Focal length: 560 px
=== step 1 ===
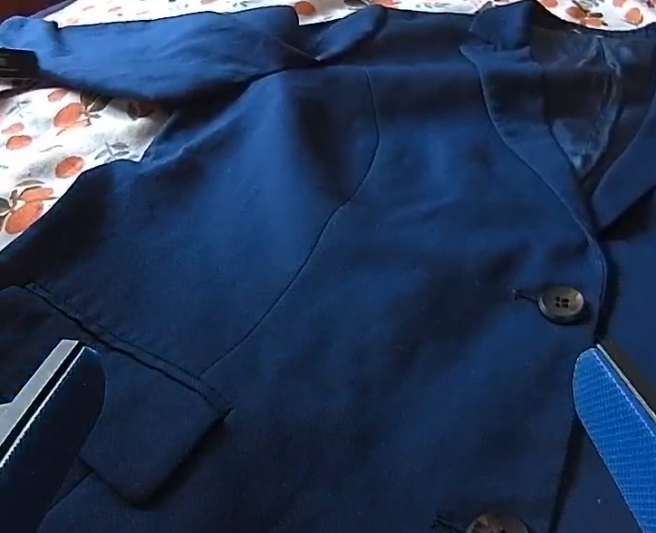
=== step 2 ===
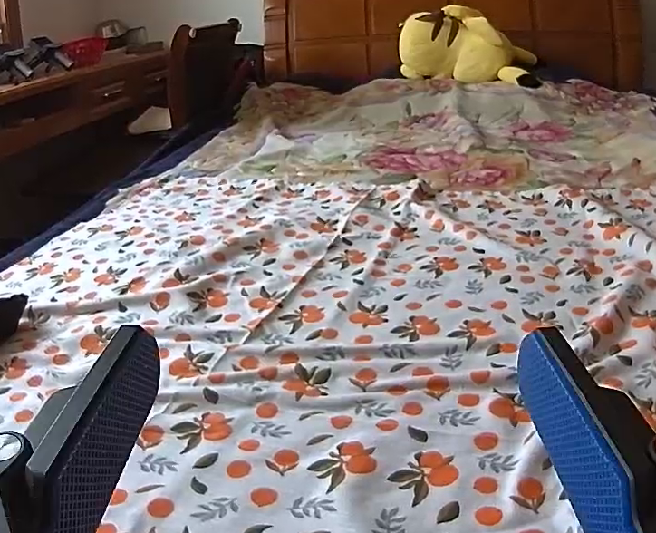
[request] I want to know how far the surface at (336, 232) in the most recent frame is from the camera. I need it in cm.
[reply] 75.2 centimeters
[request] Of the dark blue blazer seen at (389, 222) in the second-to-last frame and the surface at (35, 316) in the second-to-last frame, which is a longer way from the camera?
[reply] The dark blue blazer seen at (389, 222) in the second-to-last frame
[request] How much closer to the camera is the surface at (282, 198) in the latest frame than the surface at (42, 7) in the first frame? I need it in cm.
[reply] 13.7 centimeters
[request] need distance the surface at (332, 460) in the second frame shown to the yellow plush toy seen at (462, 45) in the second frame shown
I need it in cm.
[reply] 154.2 centimeters
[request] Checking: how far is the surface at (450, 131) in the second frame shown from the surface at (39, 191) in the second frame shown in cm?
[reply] 115.3 centimeters
